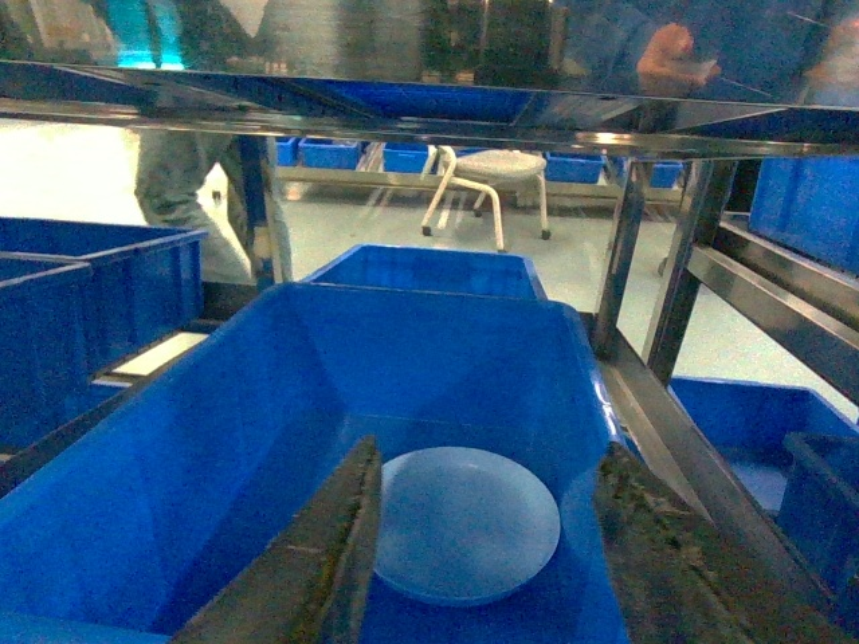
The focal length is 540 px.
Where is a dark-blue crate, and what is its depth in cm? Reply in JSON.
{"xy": [389, 267], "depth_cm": 104.8}
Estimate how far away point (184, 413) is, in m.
0.404
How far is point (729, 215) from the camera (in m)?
0.887
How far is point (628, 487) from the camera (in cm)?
8.4
